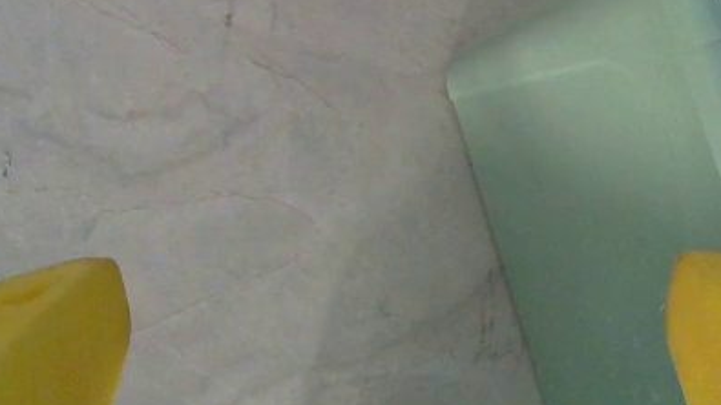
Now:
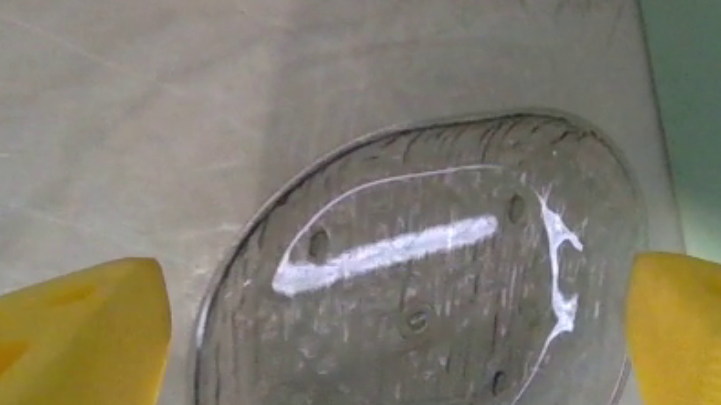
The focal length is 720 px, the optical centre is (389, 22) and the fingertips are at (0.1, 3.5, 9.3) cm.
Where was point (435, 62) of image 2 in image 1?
[398, 389]
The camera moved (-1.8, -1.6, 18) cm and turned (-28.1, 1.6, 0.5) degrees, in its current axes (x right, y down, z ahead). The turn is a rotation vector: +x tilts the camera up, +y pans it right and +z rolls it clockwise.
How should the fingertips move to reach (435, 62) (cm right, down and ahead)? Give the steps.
Same point in image 1: (398, 389)
Lens distortion: small
With the camera's turn undone = (398, 389) rotated by (28.1, -1.6, -0.5) degrees = (379, 8)
Shift in x = 379 − 435 = -56 px
Pixels from centre = 379 − 389 = -10 px
Depth = (focal length × move right − pixels from centre × move ahead) / shift = (720 × (-1.8) − (-10) × 18) / (-56) = (-1296 − (-180)) / (-56) = -1116 / (-56) = 19.9 cm
Right of the camera = (x − centre x) × depth / focal length = (435 − 389) × 19.9 / 720 = 1.3 cm
Down from the camera = (y − centre y) × depth / focal length = (62 − 22) × 19.9 / 720 = 1.1 cm
Offset = (right, down, depth) − fingertips = (1.3, 1.1, 19.9) − (0.1, 3.5, 9.3) = (1.2, -2.4, 10.6) cm
Would closing now pinch that exact spot? no
